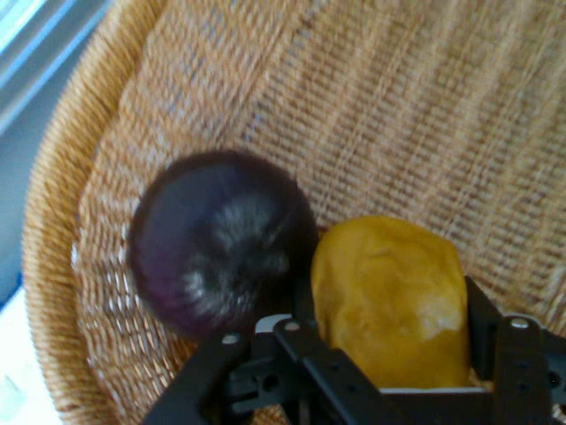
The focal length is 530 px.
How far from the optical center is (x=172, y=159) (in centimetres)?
25.7

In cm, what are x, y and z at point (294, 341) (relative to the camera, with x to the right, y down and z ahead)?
(0.3, 3.1, 12.7)

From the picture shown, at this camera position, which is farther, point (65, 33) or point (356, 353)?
point (65, 33)

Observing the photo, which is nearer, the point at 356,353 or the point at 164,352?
the point at 356,353

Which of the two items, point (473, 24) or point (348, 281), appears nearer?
point (348, 281)

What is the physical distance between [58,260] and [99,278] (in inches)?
0.85

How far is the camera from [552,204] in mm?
244

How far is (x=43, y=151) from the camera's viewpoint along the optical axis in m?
0.217

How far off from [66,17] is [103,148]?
0.119 metres

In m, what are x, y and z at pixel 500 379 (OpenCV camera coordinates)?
(0.044, 0.034, 0.109)

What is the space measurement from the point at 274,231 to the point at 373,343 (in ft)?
0.220

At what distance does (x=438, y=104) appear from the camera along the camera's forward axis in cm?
26.0

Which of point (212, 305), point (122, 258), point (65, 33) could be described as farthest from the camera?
point (65, 33)

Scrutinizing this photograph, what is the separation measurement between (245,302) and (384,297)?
6.0cm

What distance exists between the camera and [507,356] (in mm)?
117

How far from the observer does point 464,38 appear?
26.4 cm

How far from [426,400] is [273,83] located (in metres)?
0.194

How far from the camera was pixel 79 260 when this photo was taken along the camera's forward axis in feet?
0.745

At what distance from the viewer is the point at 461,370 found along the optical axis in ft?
0.488

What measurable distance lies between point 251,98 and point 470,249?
128 mm

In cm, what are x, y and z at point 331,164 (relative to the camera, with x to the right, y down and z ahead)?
(2.3, -2.3, 26.3)

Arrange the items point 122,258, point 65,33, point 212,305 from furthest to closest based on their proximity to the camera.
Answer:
point 65,33 > point 122,258 > point 212,305

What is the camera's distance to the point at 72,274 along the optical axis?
0.223 m
